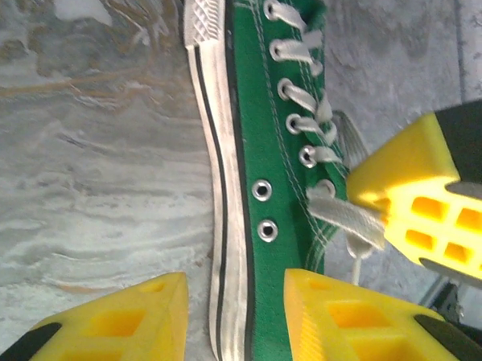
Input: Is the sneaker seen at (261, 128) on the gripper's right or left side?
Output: Right
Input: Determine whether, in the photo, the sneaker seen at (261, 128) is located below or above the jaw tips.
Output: Above
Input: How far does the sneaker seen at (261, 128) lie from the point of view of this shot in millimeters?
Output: 139 mm
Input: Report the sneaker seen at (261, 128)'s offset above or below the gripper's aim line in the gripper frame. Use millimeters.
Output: 28 mm up
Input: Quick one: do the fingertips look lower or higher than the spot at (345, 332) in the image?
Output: Higher
